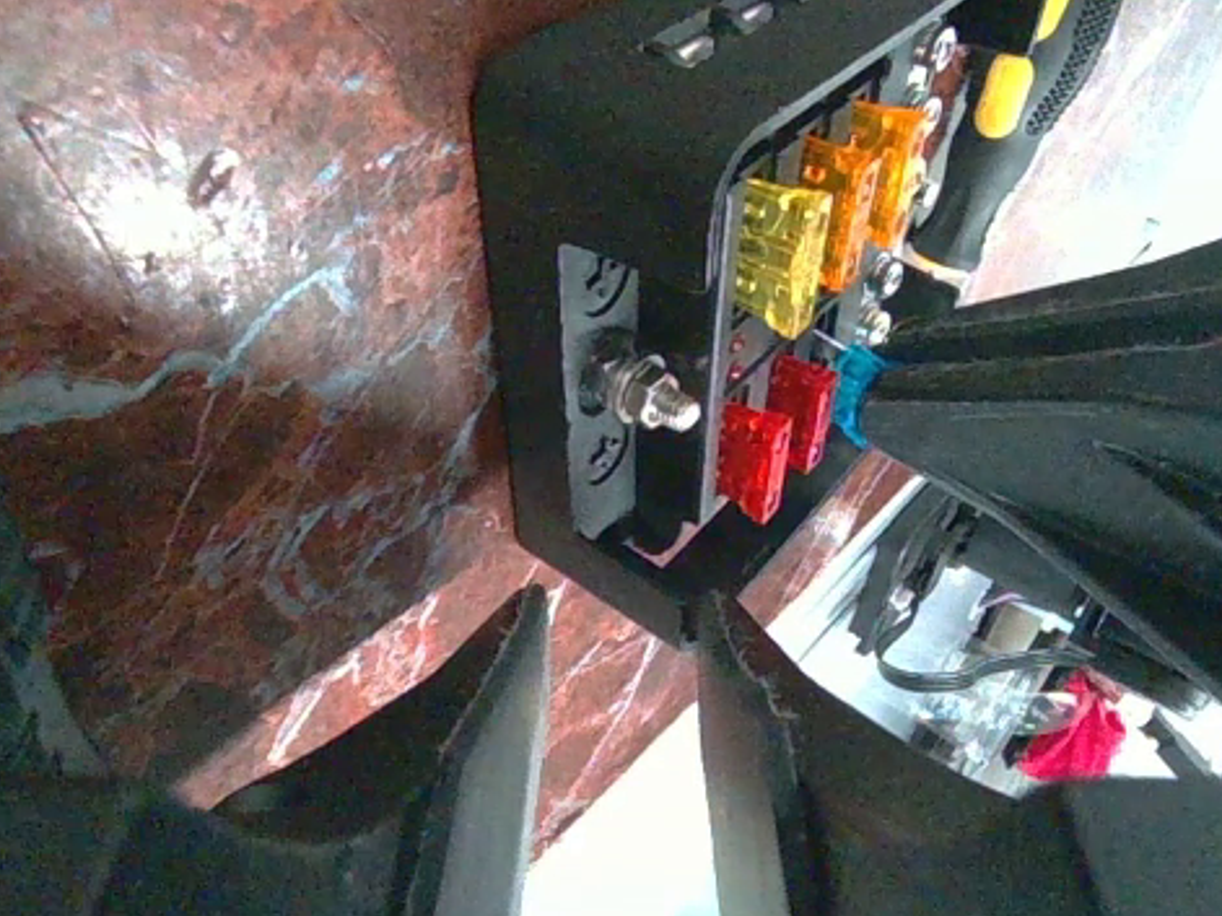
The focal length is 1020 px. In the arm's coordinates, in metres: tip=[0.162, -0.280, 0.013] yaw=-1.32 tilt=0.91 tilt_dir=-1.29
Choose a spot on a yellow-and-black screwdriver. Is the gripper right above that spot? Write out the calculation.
Yellow-and-black screwdriver: at (1018, 97)
Going straight down, the gripper lands at: (491, 538)
Error right in the picture ≈ 0.153 m
Error up in the picture ≈ 0.013 m
Picture right, in the arm's axes = (cos(yaw), sin(yaw)) = (cos(-1.32), sin(-1.32)) = (0.248, -0.969)
Picture up, in the arm's axes = (-sin(yaw), cos(yaw)) = (0.969, 0.248)
Move = error right * picture right + error up * picture up = 0.153 * (0.248, -0.969) + 0.013 * (0.969, 0.248) = (0.051, -0.145) m
New position = tip + move = (0.162, -0.280) + (0.051, -0.145) = (0.213, -0.425) m
Length of the move = sqrt(0.051^2 + (-0.145)^2) = 0.154 m
Lined up (within 0.02 m)? 0.154 >= 0.02, so no
